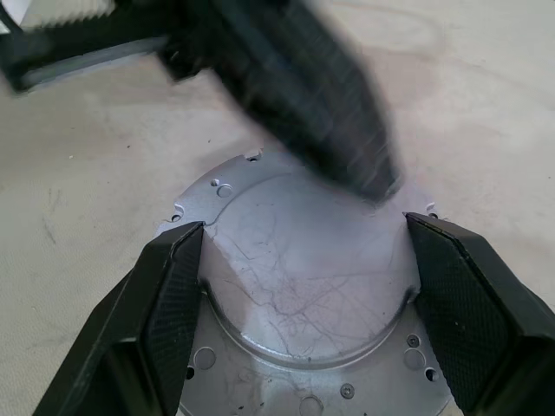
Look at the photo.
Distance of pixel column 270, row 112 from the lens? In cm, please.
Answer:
Around 8.3 cm.
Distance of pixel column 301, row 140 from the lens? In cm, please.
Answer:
Around 8.4 cm.
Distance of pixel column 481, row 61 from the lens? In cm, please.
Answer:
Around 17.7 cm.
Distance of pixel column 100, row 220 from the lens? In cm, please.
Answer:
Around 13.0 cm.
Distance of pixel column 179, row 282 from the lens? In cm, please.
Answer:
Around 7.4 cm.
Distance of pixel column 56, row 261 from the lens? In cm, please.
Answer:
Around 12.1 cm.
